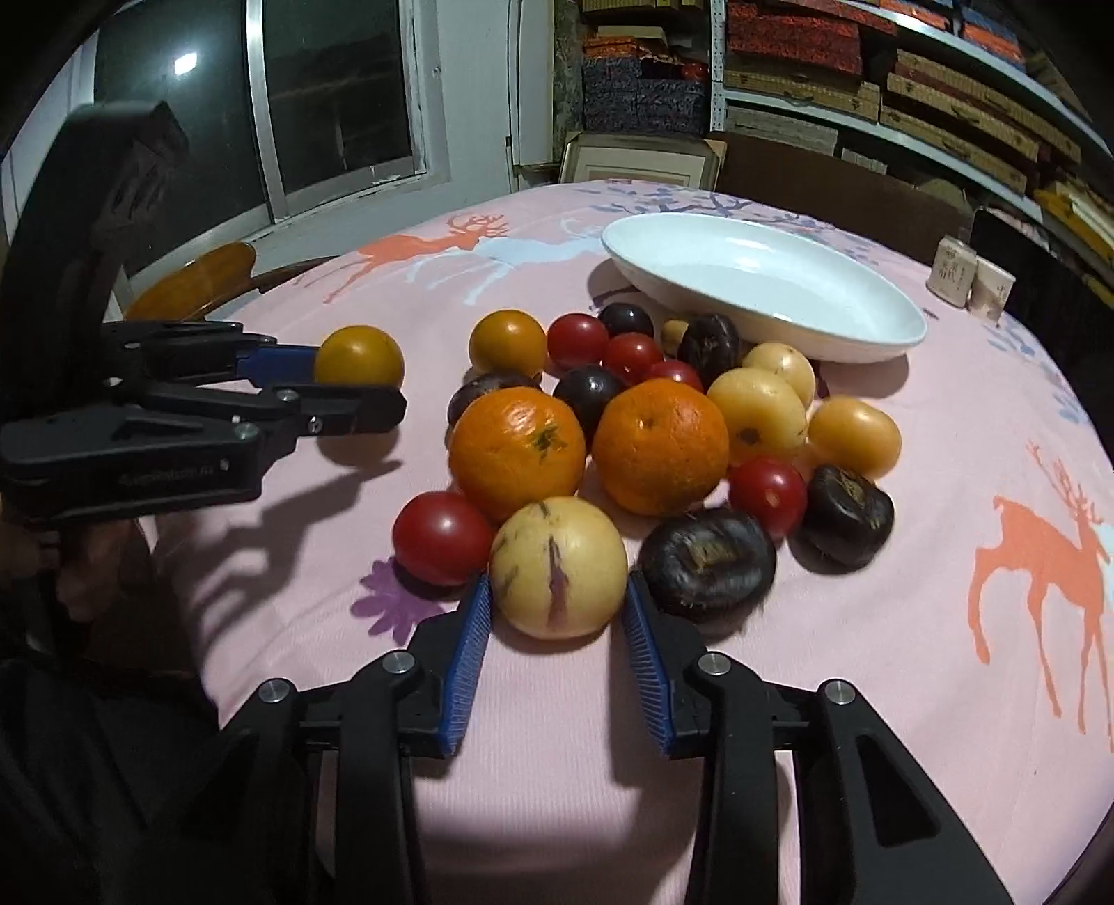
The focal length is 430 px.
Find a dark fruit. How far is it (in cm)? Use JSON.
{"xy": [709, 564], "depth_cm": 11.3}
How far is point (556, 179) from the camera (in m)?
1.51
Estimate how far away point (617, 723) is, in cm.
10.0
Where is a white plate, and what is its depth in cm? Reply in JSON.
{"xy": [783, 287], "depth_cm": 29.1}
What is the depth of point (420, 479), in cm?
16.4
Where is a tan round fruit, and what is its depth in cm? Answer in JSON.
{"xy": [558, 554], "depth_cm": 10.5}
